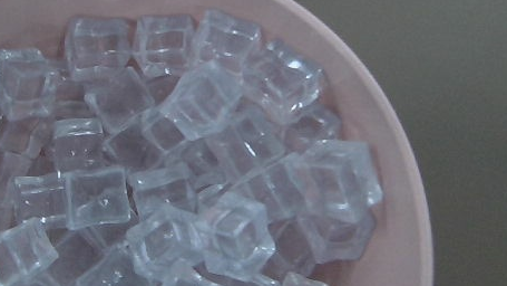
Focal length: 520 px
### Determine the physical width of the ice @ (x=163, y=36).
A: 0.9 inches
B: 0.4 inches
A

